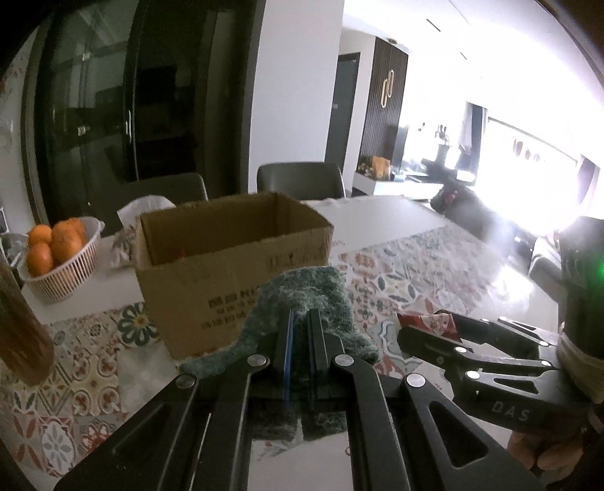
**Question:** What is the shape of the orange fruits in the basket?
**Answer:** Round

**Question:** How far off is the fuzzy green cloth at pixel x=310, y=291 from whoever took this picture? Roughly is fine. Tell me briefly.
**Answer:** 0.15 meters.

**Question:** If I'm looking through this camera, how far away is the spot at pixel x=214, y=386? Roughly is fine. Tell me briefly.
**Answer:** Somewhere near 0.07 meters.

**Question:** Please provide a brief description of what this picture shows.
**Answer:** A black gripper reaches towards a fuzzy cloth in front of an open cardboard box on a table with patterned tile designs, with a basket of orange fruit to the left and another gripper to the right.

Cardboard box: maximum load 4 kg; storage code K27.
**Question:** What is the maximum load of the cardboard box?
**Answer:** 4 kg

